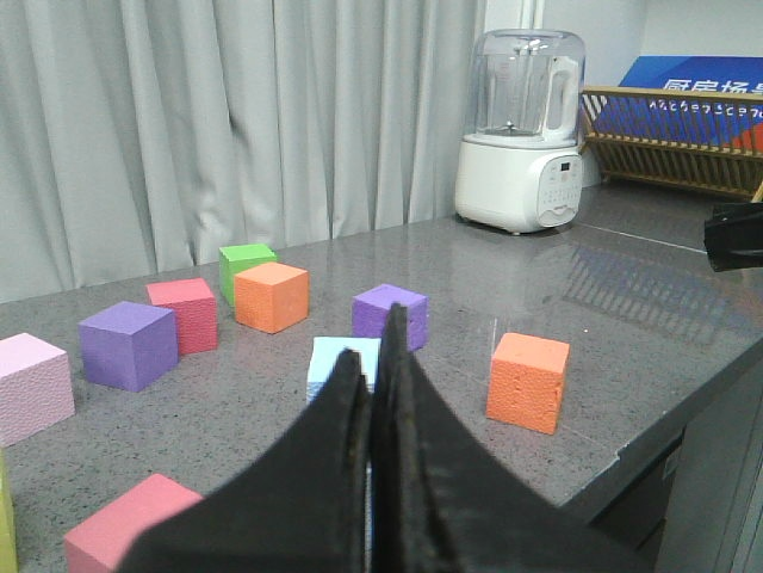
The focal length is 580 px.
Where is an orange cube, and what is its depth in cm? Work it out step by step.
Pixel: (528, 364)
Edges: (518, 424), (534, 337)
Apparent span = √((534 - 518)² + (424 - 337)²) = 88 px
True span ≈ 8.0 cm
Distance = focal length × true span / apparent span = 580 × 8.0 / 88 = 52.7 cm
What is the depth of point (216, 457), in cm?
46.0
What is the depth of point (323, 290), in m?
0.807
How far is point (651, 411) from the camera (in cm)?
55.0
